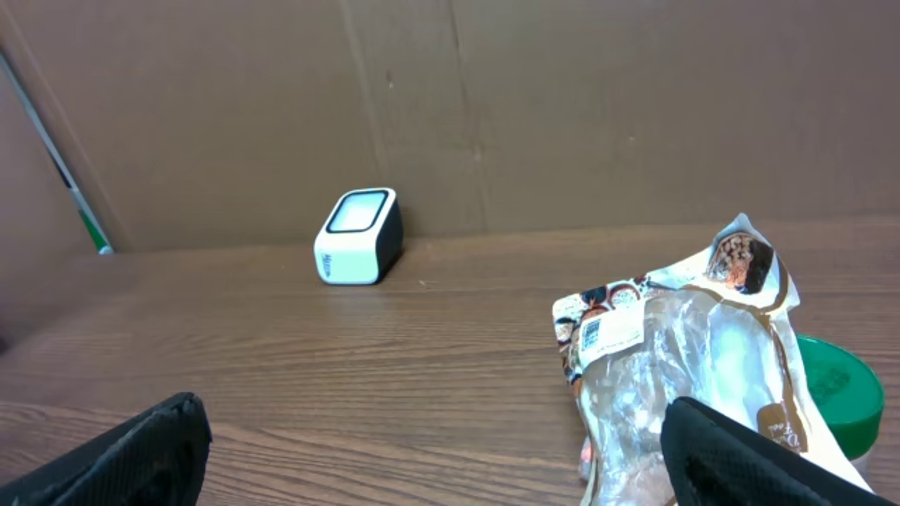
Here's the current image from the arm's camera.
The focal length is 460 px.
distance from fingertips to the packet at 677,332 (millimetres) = 187
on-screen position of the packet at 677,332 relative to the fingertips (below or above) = above
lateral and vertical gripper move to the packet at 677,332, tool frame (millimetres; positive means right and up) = 120, -66
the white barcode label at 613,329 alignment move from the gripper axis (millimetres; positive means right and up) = 97, -82
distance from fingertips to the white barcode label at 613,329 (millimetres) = 199
